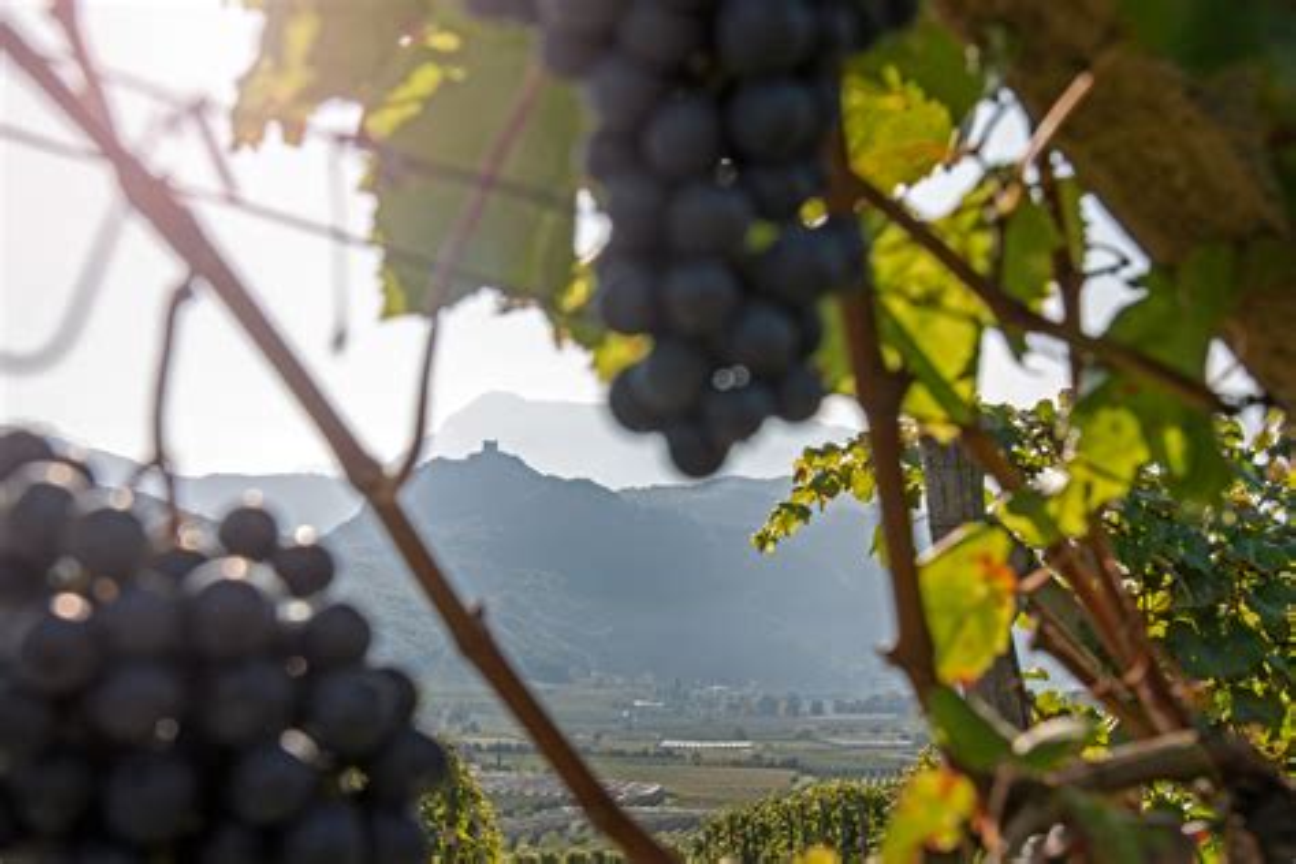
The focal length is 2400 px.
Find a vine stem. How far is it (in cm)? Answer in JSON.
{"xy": [1026, 313], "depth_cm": 85.0}
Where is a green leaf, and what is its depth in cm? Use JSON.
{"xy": [969, 600], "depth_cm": 86.8}
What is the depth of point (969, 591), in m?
0.87
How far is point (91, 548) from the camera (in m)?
0.69
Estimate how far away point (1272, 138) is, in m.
0.78
